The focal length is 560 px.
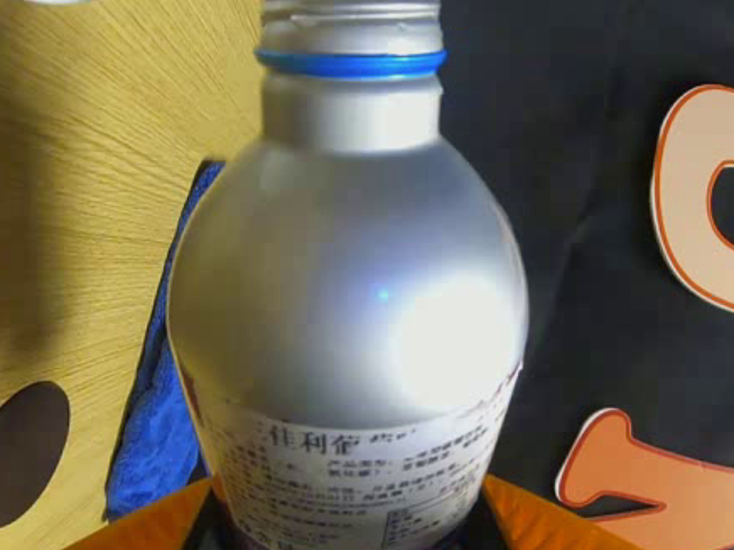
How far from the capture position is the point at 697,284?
47.4cm

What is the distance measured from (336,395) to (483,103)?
487 millimetres

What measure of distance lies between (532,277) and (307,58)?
0.460 meters

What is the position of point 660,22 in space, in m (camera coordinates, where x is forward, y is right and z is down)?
(0.475, 0.331, -0.308)

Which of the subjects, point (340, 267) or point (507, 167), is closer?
point (340, 267)

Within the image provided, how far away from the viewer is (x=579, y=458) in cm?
47.7

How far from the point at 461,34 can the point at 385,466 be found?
52.8 cm

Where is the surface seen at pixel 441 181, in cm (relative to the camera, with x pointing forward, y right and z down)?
(7.9, 1.1, -1.6)

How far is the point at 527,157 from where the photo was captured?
0.497 metres

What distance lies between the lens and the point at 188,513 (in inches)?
4.62

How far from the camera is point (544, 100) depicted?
493 mm

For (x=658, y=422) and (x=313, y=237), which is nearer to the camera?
(x=313, y=237)

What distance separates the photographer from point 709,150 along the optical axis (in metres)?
0.476

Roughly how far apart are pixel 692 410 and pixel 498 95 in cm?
41.5

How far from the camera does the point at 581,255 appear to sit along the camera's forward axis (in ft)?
1.611

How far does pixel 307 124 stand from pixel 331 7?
0.020 m

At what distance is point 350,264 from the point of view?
7.2 centimetres

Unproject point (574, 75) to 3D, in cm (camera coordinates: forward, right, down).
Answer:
(48.9, 21.4, -22.6)

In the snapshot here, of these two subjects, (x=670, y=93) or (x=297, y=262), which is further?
(x=670, y=93)

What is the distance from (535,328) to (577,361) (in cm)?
5.7

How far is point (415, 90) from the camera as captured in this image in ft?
0.246
